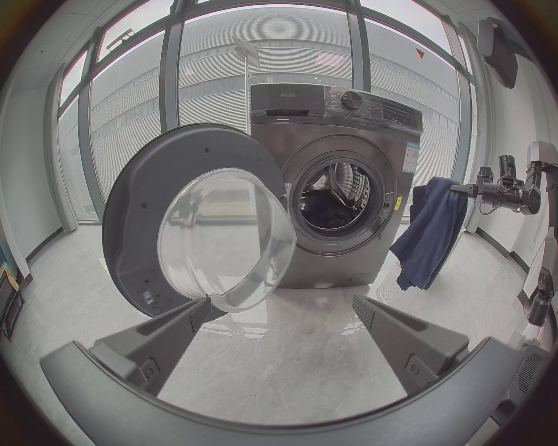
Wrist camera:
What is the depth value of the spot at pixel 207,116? ~103 cm
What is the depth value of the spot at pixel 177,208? ~21 cm
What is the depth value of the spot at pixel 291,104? ~35 cm
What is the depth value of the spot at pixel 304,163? ~45 cm
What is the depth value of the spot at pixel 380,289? ~69 cm
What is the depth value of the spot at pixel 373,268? ~65 cm
